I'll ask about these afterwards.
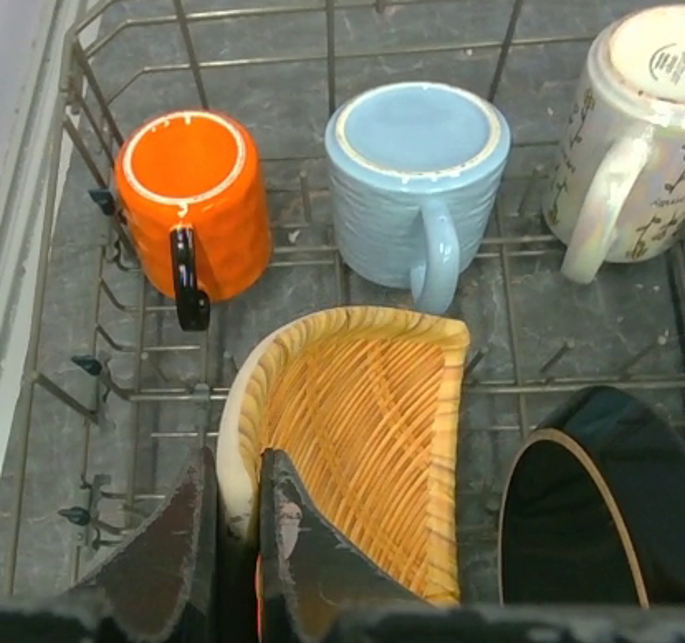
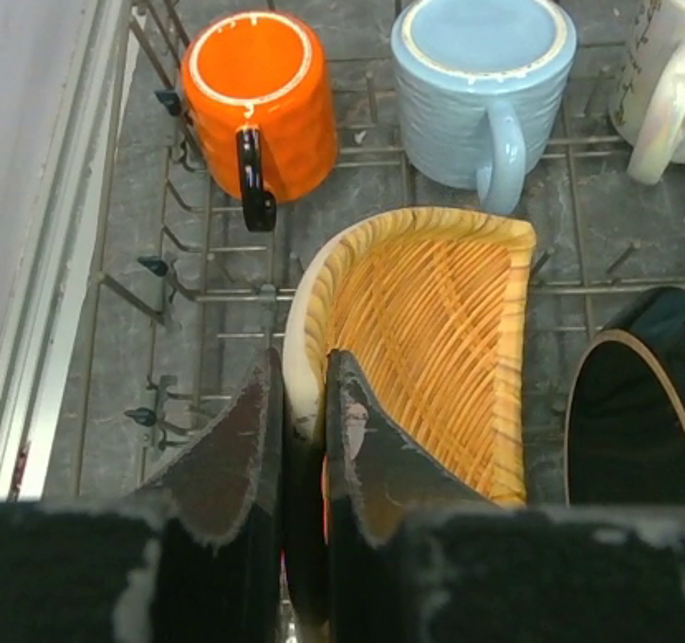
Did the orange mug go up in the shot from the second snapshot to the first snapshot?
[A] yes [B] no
B
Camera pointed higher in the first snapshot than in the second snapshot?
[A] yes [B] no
A
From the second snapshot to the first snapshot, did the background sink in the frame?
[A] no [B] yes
B
